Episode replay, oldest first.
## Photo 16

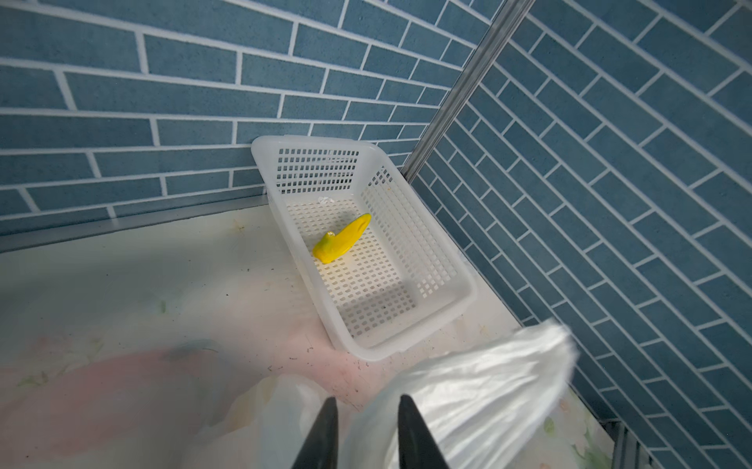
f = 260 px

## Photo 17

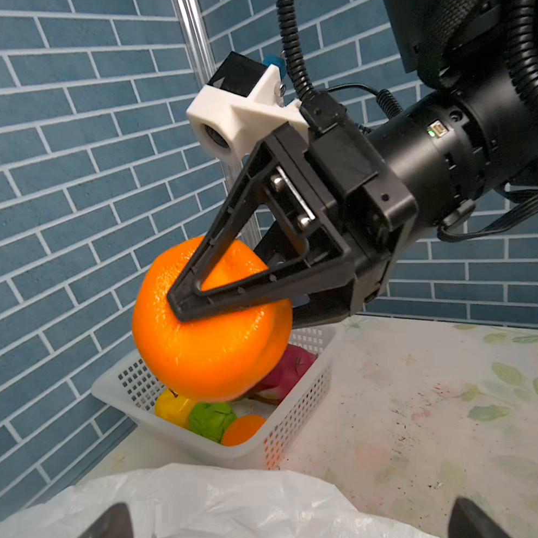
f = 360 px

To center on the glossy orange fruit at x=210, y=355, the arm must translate left.
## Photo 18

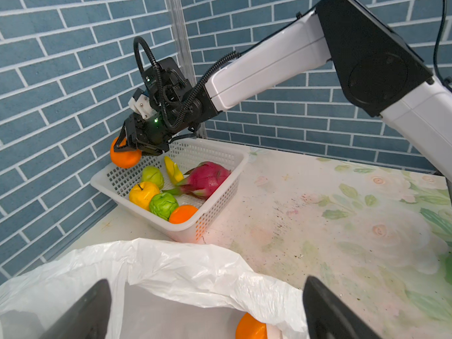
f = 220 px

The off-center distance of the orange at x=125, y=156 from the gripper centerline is 7 inches left.
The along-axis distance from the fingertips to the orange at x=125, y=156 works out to 15 inches.
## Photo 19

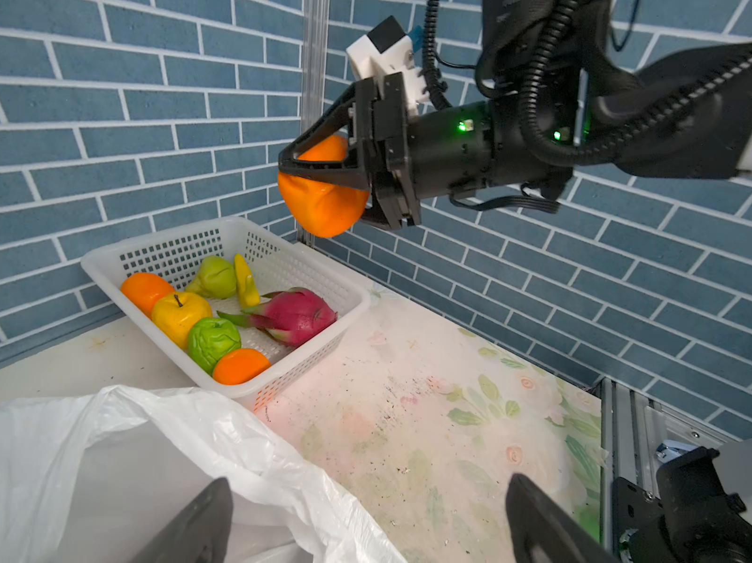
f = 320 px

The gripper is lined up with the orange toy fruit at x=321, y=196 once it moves 1 inch left and 2 inches up.
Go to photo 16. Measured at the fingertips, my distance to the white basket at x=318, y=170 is 18 inches.
